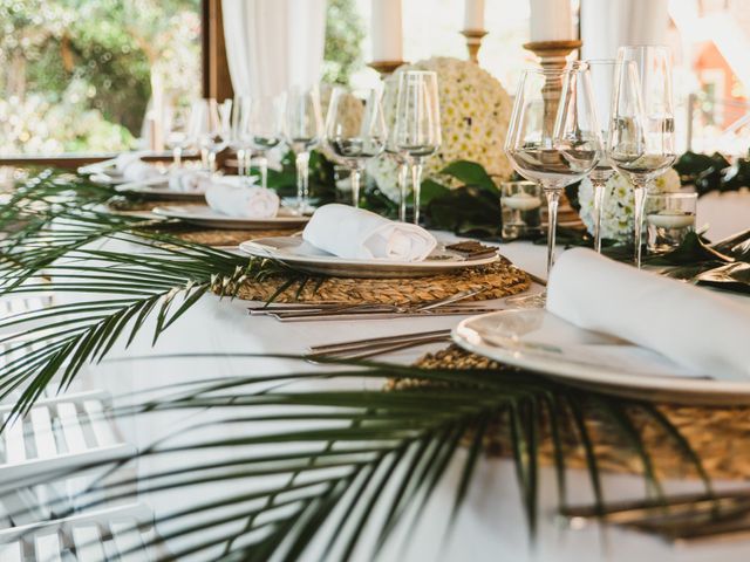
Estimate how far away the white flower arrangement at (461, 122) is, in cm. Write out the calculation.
Edge pixels: (366, 171), (513, 171)
Real size ≈ 28.6 cm
Size in the image = 513 - 366 = 147 px
Focal length ≈ 960 px
Distance from the camera = focal length * real size / size in the image = 960 * 28.6 / 147 = 186.8 cm
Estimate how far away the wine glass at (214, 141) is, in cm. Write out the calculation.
Edge pixels: (219, 103), (209, 174)
Real size ≈ 20.7 cm
Size in the image = sqrt((219 - 209)^2 + (174 - 103)^2) = 72 px
Distance from the camera = focal length * real size / size in the image = 960 * 20.7 / 72 = 276.0 cm
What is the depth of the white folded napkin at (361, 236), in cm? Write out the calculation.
Edge pixels: (308, 221), (427, 257)
Real size ≈ 14.3 cm
Size in the image = sqrt((427 - 308)^2 + (257 - 221)^2) = 124 px
Distance from the camera = focal length * real size / size in the image = 960 * 14.3 / 124 = 110.7 cm
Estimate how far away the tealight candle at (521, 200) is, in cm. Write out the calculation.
Edge pixels: (501, 204), (539, 198)
Real size ≈ 6.2 cm
Size in the image = sqrt((539 - 501)^2 + (204 - 198)^2) = 38 px
Distance from the camera = focal length * real size / size in the image = 960 * 6.2 / 38 = 156.6 cm
